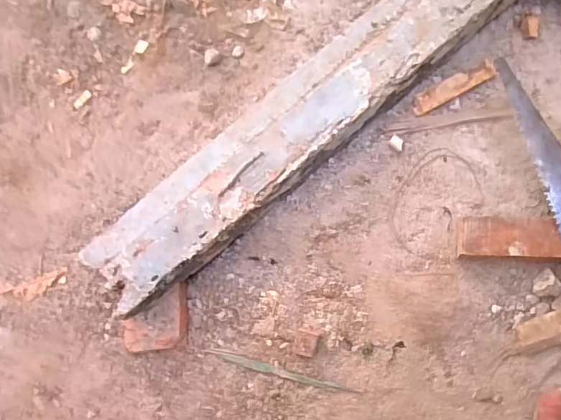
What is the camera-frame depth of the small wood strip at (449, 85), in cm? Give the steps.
Edges: (413, 110), (493, 64)
Physical size parallel to the image plane ≈ 12.7 cm
Apparent size = sqrt((493 - 413)^2 + (110 - 64)^2) = 92 px
Focal length ≈ 490 px
Distance = focal length * physical size / apparent size = 490 * 12.7 / 92 = 67.6 cm
